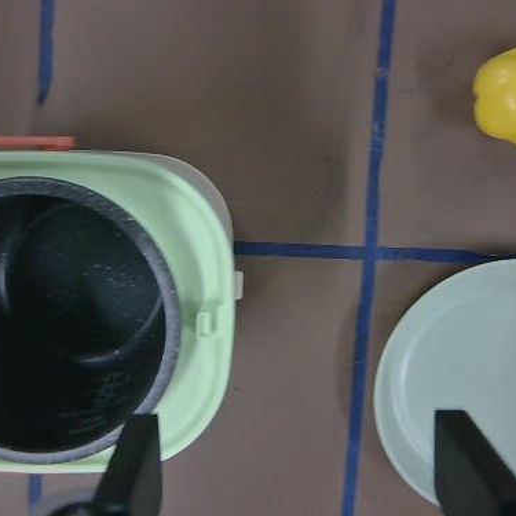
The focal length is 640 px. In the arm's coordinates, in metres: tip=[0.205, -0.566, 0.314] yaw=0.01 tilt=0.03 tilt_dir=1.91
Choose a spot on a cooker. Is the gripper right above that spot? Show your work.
Cooker: at (47, 307)
Going straight down, the gripper lands at: (269, 258)
Gap right in the picture ≈ -0.142 m
Gap up in the picture ≈ -0.018 m
Picture right, in the arm's axes = (cos(yaw), sin(yaw)) = (cos(0.01), sin(0.01)) = (1.000, 0.010)
Picture up, in the arm's axes = (-sin(yaw), cos(yaw)) = (-0.010, 1.000)
Move = gap right × picture right + gap up × picture up = -0.142 × (1.000, 0.010) + (-0.018) × (-0.010, 1.000) = (-0.142, -0.019) m
Goal = tip + move = (0.205, -0.566) + (-0.142, -0.019) = (0.063, -0.585) m
Length of the move = √((-0.142)² + (-0.019)²) = 0.143 m
Lined up (within 0.02 m)? 0.143 ≥ 0.02, so no
